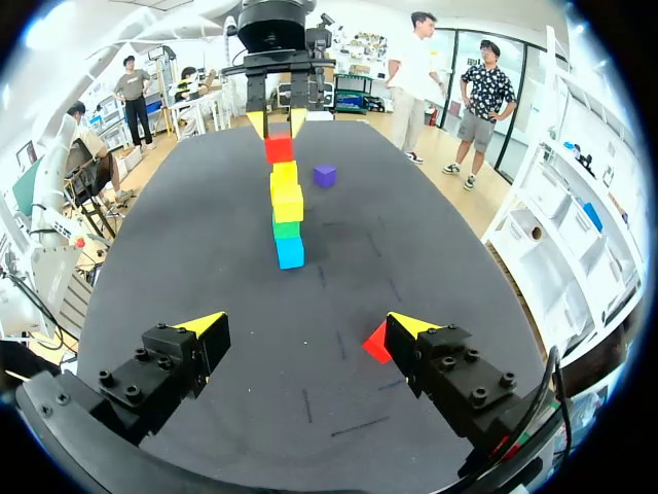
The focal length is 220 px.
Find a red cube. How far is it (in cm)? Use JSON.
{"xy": [280, 151], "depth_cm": 23.4}
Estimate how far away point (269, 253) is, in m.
0.283
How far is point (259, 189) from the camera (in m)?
0.386
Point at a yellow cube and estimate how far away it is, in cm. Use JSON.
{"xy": [289, 200], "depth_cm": 21.8}
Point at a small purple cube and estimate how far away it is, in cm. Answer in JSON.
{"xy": [323, 172], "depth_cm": 37.6}
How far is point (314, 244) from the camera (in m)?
0.296
